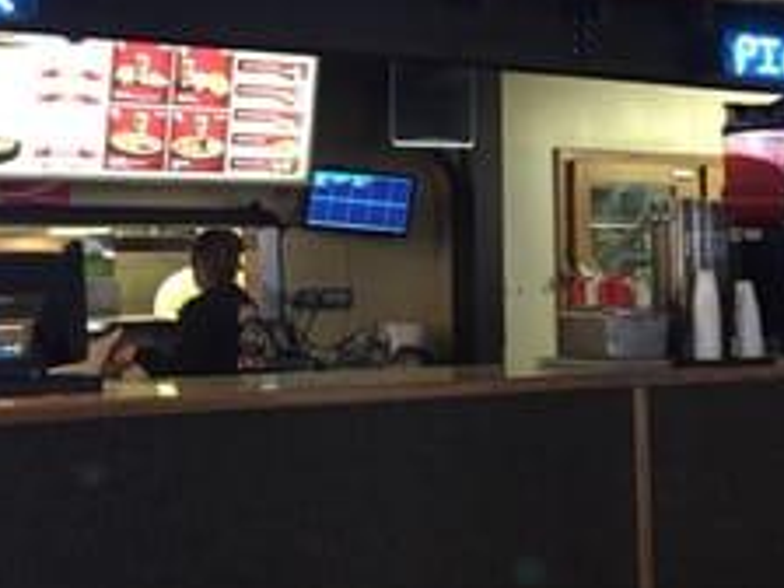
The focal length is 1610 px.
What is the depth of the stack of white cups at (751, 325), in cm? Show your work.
Endpoints: (746, 280), (750, 361)
Actual span ≈ 27.8 cm
Apparent span = √((750 − 746)² + (361 − 280)²) = 81 px
Distance = focal length × actual span ÷ apparent span = 1610 × 27.8 ÷ 81 = 552.6 cm
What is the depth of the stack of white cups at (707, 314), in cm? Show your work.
Endpoints: (706, 268), (707, 362)
Actual span ≈ 31.7 cm
Apparent span = √((707 − 706)² + (362 − 268)²) = 94 px
Distance = focal length × actual span ÷ apparent span = 1610 × 31.7 ÷ 94 = 542.9 cm
